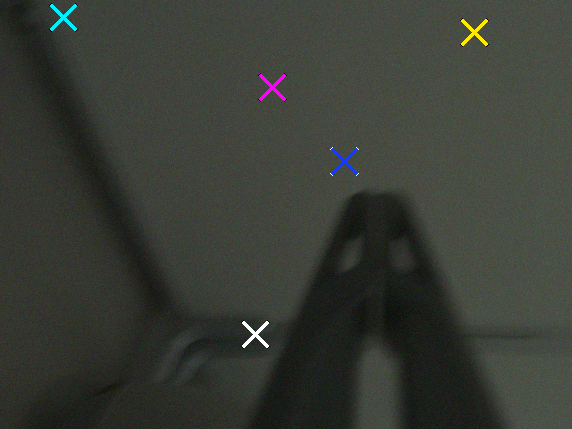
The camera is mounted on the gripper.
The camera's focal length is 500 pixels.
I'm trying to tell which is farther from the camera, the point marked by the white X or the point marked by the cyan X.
The point marked by the white X
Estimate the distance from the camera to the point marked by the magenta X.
62.7 centimeters
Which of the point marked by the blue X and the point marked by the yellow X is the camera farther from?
The point marked by the blue X
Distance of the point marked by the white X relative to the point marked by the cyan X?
60.4 centimeters
